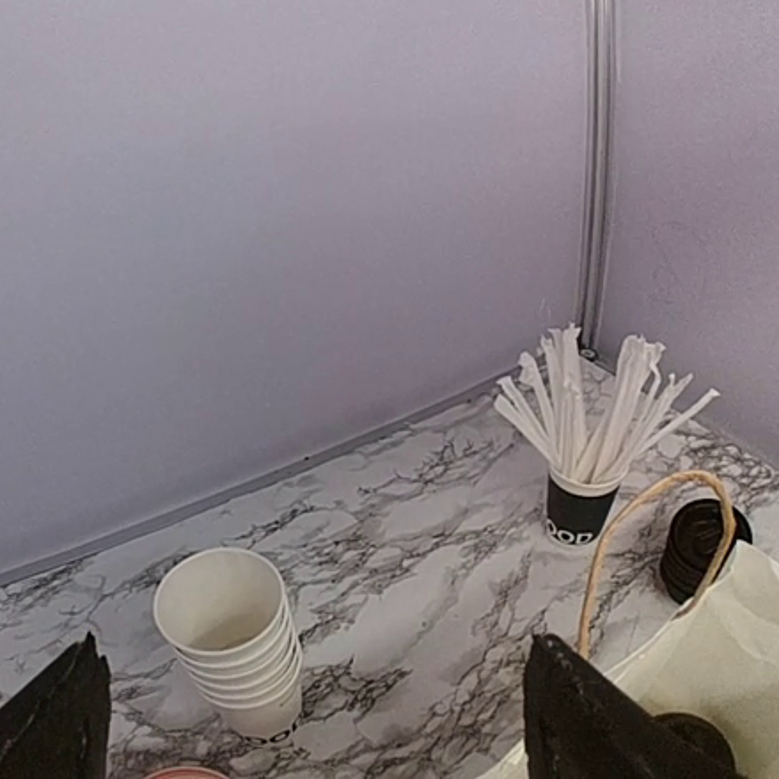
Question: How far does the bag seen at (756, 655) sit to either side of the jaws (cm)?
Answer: 26.0 cm to the right.

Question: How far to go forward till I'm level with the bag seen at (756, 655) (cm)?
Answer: 9.9 cm.

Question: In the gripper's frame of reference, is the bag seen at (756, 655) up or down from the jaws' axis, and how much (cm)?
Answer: 17.3 cm down.

